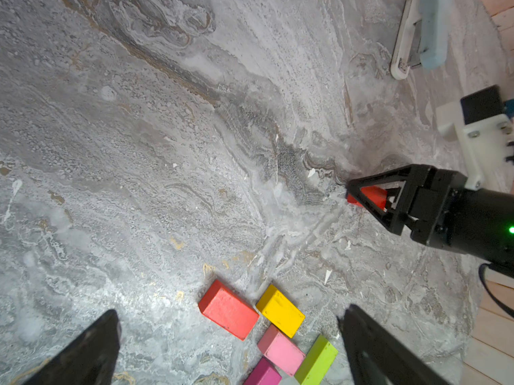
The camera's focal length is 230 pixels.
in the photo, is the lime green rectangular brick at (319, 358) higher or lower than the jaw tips lower
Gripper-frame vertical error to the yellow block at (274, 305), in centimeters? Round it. down by 13
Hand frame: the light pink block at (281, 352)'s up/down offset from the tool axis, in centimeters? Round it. down by 18
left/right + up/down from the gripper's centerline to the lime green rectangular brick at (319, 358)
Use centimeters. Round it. right by 11, down by 22
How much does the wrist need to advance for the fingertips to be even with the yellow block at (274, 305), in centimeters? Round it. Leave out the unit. 10
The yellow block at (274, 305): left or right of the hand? right
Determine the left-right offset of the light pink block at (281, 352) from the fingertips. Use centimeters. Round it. right by 6
